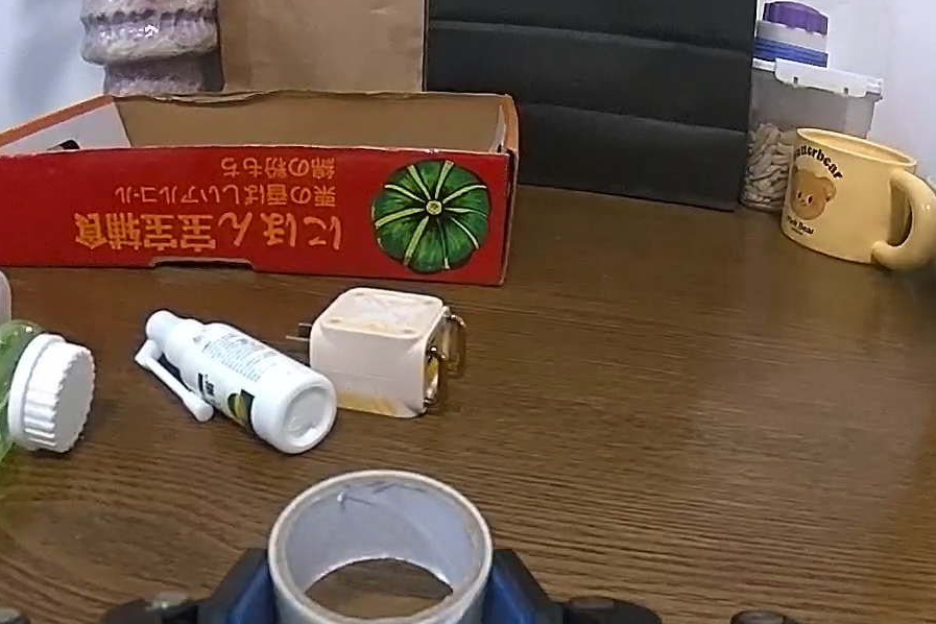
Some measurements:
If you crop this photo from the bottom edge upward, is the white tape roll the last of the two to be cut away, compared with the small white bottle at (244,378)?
no
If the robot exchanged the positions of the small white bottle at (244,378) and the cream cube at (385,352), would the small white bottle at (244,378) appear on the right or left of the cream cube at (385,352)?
right
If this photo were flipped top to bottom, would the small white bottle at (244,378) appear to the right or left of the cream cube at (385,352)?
left
